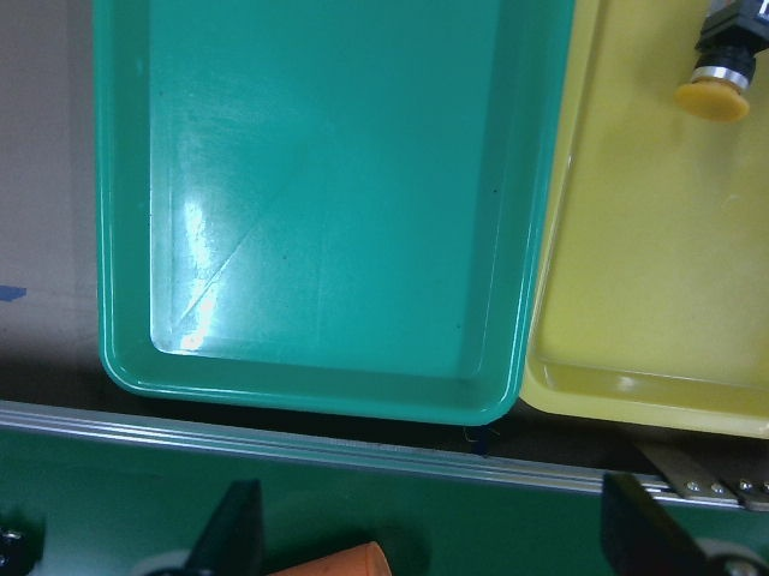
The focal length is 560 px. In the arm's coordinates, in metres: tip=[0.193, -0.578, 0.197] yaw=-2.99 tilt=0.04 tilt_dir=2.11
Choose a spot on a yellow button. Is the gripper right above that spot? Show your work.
Yellow button: pixel (705, 99)
Spot straight below the gripper: (401, 334)
Gap right in the image ≈ 0.163 m
Gap up in the image ≈ 0.131 m
Image right, in the arm's axes = (cos(yaw), sin(yaw)) = (cos(-2.99), sin(-2.99)) = (-0.989, -0.151)
Image up, in the arm's axes = (-sin(yaw), cos(yaw)) = (0.151, -0.989)
Move = gap right * image right + gap up * image up = 0.163 * (-0.989, -0.151) + 0.131 * (0.151, -0.989) = (-0.141, -0.154) m
Goal = tip + move = (0.193, -0.578) + (-0.141, -0.154) = (0.052, -0.732) m
Distance to move = sqrt((-0.141)^2 + (-0.154)^2) = 0.209 m
Lined up (within 0.02 m)? 0.209 >= 0.02, so no
